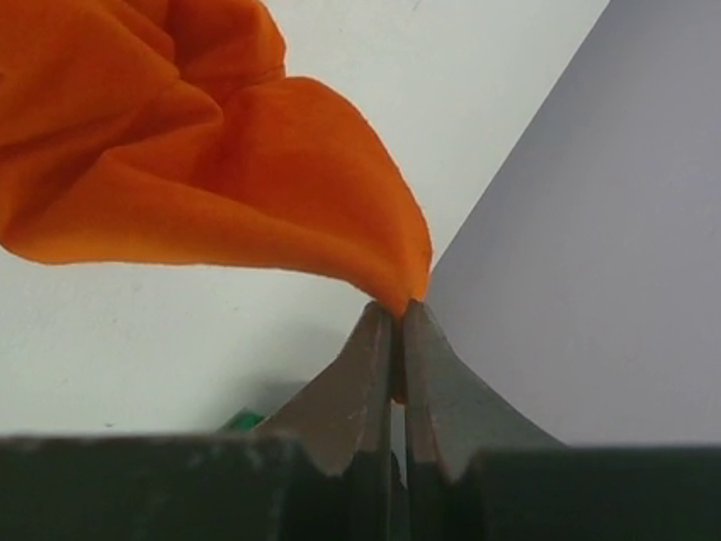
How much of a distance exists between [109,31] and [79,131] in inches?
1.11

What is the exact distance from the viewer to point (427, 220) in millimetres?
462

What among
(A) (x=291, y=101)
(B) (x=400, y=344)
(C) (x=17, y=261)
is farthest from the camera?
(C) (x=17, y=261)

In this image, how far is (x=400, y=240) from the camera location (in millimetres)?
156

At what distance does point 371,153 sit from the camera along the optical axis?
172 millimetres

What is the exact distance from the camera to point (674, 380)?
473 millimetres

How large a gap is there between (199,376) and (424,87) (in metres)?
0.20

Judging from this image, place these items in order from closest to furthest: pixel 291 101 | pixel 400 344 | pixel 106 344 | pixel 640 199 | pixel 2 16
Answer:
pixel 400 344
pixel 2 16
pixel 291 101
pixel 106 344
pixel 640 199

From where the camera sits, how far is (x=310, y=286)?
40.3 centimetres

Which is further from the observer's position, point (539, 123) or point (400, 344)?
point (539, 123)

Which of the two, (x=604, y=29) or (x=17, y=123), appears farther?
(x=604, y=29)

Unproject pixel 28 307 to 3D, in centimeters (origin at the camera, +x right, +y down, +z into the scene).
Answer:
(-12.8, 1.4, 26.5)

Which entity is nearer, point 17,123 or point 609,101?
point 17,123

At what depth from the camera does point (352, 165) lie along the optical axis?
0.17 metres

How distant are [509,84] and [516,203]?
0.443 feet

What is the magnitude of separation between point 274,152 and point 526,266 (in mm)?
397

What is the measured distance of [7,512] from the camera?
3.3cm

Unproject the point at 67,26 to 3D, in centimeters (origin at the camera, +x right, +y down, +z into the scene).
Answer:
(-7.4, -6.2, 16.9)

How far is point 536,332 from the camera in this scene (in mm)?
528

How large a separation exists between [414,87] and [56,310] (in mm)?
212

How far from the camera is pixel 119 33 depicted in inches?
6.98

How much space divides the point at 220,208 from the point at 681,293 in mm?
416

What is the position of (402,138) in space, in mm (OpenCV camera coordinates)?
(25, -77, 385)
